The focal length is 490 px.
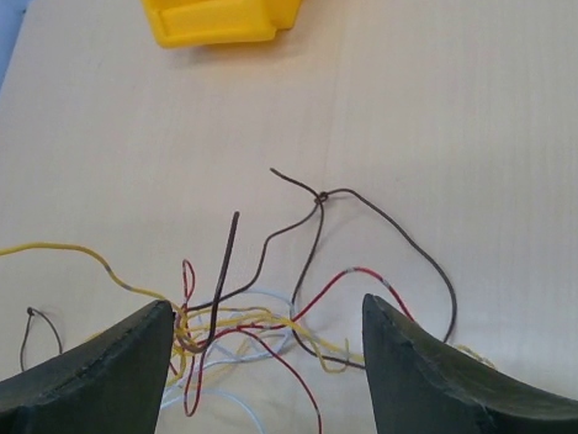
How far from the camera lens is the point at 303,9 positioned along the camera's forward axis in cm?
36.6

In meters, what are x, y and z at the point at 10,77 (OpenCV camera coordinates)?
(-0.357, -0.179, 0.627)

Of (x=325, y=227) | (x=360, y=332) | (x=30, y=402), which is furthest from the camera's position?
(x=325, y=227)

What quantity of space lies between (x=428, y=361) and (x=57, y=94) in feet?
1.813

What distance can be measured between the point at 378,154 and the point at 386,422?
7.72 inches

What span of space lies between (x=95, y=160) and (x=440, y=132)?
0.318 meters

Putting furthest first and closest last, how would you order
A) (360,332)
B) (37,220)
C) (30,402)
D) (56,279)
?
1. (37,220)
2. (56,279)
3. (360,332)
4. (30,402)

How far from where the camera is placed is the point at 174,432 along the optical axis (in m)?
0.298

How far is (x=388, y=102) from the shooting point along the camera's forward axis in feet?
0.974

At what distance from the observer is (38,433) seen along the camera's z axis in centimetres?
6.6

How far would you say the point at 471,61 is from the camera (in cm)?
27.6

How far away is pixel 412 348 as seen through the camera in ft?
0.325

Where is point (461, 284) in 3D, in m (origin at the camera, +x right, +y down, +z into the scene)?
(0.084, 0.033, 0.237)

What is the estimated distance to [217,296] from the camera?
1.029ft

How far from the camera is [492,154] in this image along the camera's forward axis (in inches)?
9.89

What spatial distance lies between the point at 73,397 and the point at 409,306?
195 millimetres

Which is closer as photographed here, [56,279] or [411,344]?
[411,344]

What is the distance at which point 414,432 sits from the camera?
3.50 inches

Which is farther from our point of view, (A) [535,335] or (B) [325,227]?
(B) [325,227]

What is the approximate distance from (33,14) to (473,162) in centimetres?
63.5

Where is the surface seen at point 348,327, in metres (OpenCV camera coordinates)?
(0.032, 0.060, 0.260)

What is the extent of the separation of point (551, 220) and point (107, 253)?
0.320 m

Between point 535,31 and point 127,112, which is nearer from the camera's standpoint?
point 535,31
